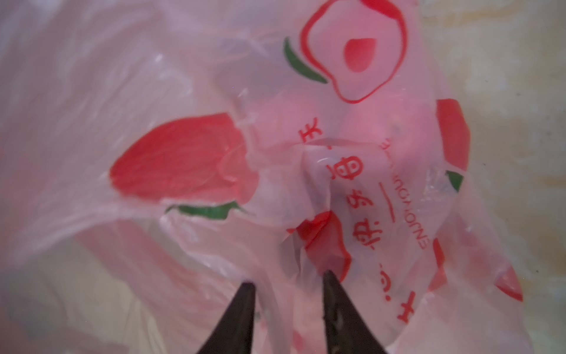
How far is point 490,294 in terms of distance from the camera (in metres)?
0.145

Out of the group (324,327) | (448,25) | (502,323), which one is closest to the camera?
(324,327)

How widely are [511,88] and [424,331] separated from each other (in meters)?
0.188

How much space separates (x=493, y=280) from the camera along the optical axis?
145 millimetres

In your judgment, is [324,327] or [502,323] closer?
[324,327]

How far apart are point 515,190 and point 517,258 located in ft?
0.150

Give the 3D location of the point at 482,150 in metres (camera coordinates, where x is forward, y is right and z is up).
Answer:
(0.155, 0.157, 0.019)

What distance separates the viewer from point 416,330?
6.05 inches

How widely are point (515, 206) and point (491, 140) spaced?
48mm

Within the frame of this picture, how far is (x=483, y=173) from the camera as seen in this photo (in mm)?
154

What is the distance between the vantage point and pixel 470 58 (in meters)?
0.164

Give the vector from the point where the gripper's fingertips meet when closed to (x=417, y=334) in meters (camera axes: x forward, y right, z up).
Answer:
(0.058, 0.104, -0.064)

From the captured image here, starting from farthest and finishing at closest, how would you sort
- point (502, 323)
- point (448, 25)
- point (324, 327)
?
1. point (448, 25)
2. point (502, 323)
3. point (324, 327)

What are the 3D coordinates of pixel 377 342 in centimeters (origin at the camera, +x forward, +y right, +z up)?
(5.9, 2.8, -4.6)

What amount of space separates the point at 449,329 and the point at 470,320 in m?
0.016

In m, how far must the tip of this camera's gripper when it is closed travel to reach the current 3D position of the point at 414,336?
0.135

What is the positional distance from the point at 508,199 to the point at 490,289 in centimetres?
6.3

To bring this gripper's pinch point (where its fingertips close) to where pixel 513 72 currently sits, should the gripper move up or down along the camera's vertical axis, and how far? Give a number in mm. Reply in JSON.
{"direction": "up", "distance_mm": 126}

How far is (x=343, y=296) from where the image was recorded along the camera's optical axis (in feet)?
0.254

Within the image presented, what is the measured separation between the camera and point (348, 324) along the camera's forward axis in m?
0.065

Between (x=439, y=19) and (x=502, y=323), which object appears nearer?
(x=502, y=323)

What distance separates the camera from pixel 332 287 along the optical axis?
0.083m

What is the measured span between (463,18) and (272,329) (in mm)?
263

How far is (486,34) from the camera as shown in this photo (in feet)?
0.533

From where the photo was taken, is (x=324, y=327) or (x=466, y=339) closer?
(x=324, y=327)

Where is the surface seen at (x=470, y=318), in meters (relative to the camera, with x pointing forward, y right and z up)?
(0.147, 0.140, -0.098)
